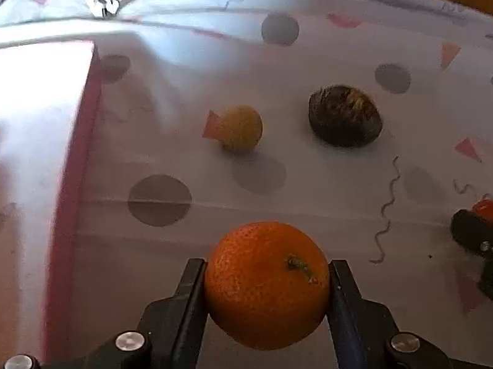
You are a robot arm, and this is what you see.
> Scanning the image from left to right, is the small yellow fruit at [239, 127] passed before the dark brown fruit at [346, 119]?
Yes
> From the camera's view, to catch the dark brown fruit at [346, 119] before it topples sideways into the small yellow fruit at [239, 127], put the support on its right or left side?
Left
